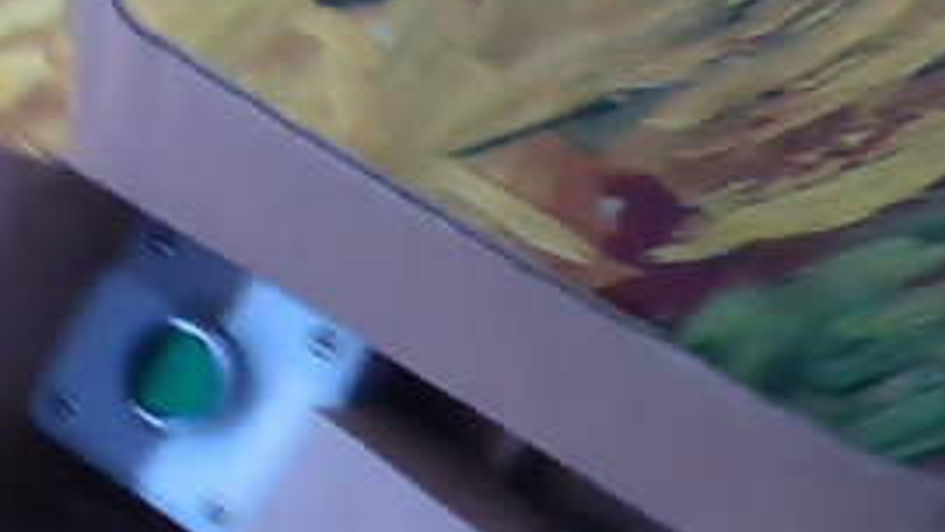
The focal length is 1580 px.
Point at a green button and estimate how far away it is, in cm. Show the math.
Pixel: (187, 369)
Opposite edges: (131, 371), (232, 371)
Span in the image = 232 − 131 = 101 px
Real span ≈ 2.7 cm
Distance from the camera = focal length × real span / span in the image = 1580 × 2.7 / 101 = 42.2 cm
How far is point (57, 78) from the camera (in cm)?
49.8
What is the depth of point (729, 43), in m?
0.458
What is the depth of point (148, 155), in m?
0.329
